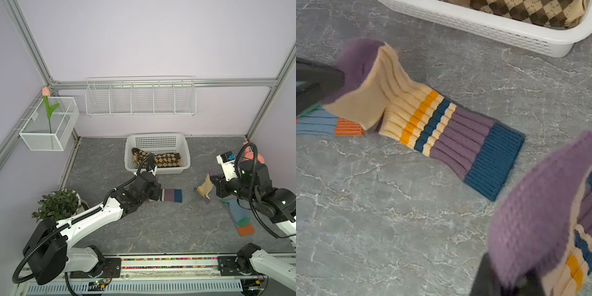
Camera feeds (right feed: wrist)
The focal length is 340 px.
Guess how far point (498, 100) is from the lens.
approx. 41.9 centimetres
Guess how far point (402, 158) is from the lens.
approx. 43.9 centimetres
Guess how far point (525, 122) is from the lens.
approx. 39.9 centimetres
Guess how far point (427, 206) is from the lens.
approx. 41.2 centimetres
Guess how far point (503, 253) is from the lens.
approx. 8.9 centimetres
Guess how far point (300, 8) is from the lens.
approx. 57.5 centimetres
